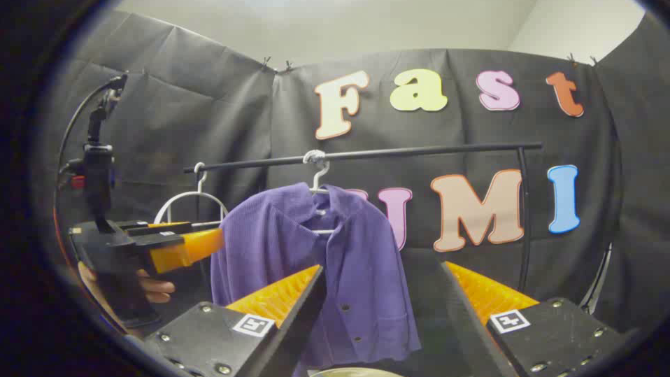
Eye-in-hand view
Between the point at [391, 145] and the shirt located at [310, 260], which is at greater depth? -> The point at [391, 145].
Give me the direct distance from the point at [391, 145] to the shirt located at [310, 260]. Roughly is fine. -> ~577 mm.
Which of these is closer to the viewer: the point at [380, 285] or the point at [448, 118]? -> The point at [380, 285].
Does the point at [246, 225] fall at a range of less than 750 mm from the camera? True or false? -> True.
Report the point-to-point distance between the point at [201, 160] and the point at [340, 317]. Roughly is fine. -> ~766 mm.
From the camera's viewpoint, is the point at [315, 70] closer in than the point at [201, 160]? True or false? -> False.
